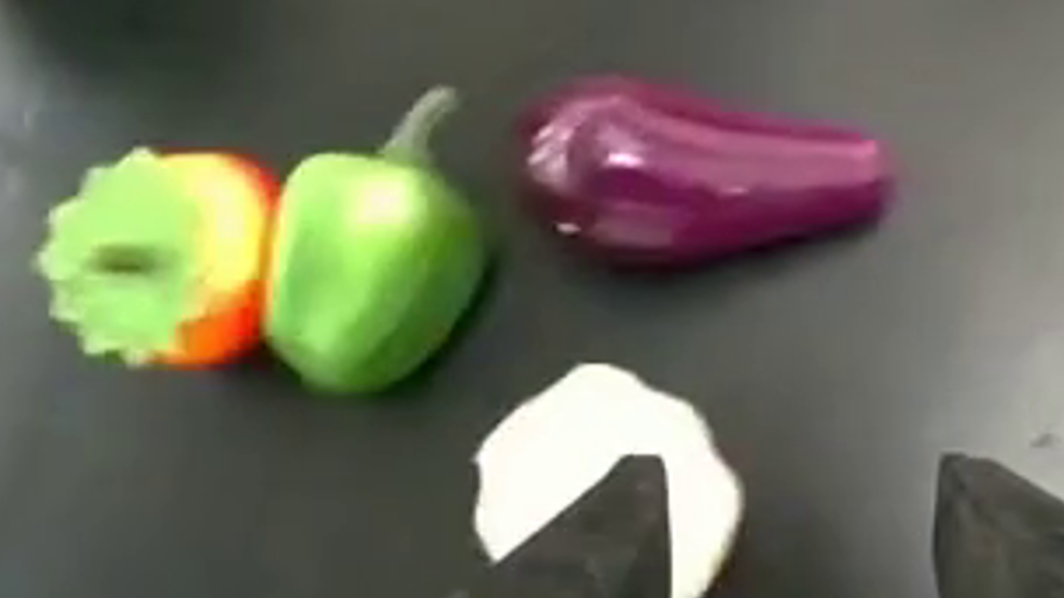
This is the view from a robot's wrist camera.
The purple toy eggplant at (x=680, y=183) — real length? Answer in a sentence.
Answer:
Measured end to end, the purple toy eggplant at (x=680, y=183) is approximately 5.2 centimetres.
Compute the norm of the vector from the red-orange tomato at (x=239, y=194) to the green pepper at (x=379, y=236). Answer in a sentence.
Answer:
The red-orange tomato at (x=239, y=194) and the green pepper at (x=379, y=236) sit about 2.4 centimetres from each other.
Grasp planning: width of the purple toy eggplant at (x=680, y=183)? Answer in a sentence.
Answer:
A grasp on the purple toy eggplant at (x=680, y=183) requires a jaw opening of about 2.4 centimetres.
Distance of the red-orange tomato at (x=239, y=194) from the lens? Answer in a sentence.
Answer:
From the viewpoint of this photo, the red-orange tomato at (x=239, y=194) is 16.6 centimetres away.
From the camera, how far is the green pepper at (x=379, y=236)? Answer in a sentence.
Answer:
From where the picture was taken, the green pepper at (x=379, y=236) is about 15.9 centimetres away.
